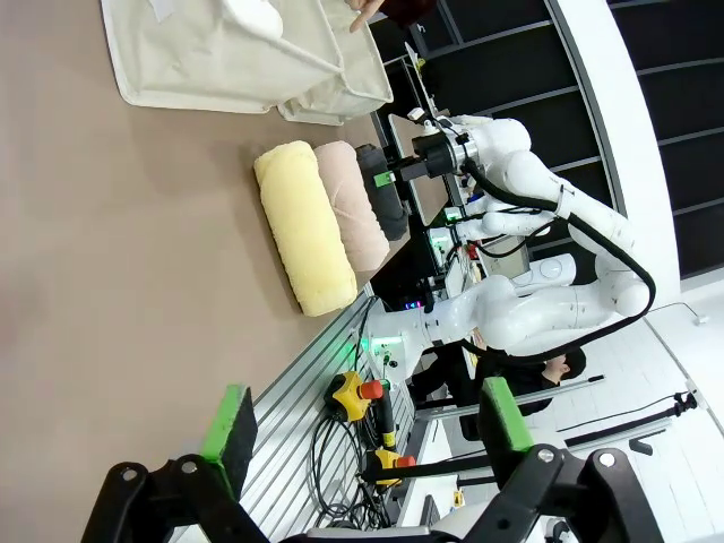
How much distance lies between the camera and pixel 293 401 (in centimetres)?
68.9

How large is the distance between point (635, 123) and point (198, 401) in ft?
16.634

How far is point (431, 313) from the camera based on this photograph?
1.007 meters

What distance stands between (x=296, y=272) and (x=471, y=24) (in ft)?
15.554

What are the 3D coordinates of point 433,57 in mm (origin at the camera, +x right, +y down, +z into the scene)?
(839, -2550, 4223)

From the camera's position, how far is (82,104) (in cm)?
26.5

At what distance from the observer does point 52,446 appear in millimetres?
191

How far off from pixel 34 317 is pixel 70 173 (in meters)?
0.115

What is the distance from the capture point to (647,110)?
3.627 meters

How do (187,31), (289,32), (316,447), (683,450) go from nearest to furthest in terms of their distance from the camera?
(187,31) < (289,32) < (316,447) < (683,450)

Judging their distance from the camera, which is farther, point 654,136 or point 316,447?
point 654,136

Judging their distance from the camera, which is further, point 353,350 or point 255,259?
point 353,350

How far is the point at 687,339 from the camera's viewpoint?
334.8cm

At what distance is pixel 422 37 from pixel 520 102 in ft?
4.460

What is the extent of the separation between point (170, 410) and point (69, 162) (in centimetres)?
21.2

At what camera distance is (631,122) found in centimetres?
372.9

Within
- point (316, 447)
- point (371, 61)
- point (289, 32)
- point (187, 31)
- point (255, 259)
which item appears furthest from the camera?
point (371, 61)

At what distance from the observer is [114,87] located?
0.994 ft

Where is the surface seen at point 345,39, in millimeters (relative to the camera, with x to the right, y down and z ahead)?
(-34, -514, 780)

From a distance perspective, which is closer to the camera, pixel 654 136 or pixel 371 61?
pixel 371 61

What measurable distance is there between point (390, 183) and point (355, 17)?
36.8cm

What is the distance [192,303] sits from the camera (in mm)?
351

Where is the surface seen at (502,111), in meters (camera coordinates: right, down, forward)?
(1.618, -1.902, 4.239)
